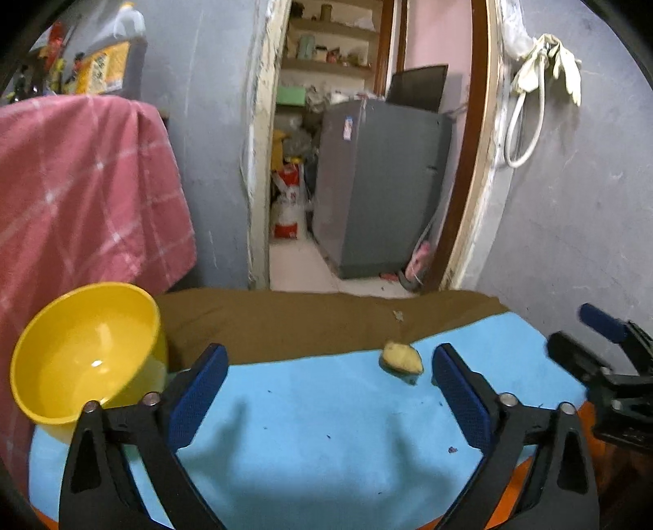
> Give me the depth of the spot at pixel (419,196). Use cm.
107.5 cm
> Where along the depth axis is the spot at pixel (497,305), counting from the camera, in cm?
25.3 cm
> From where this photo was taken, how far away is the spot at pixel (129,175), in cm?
25.8 cm
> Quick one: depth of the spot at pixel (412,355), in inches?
7.4 in
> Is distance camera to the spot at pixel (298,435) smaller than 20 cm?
yes
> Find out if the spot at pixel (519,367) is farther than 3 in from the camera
yes
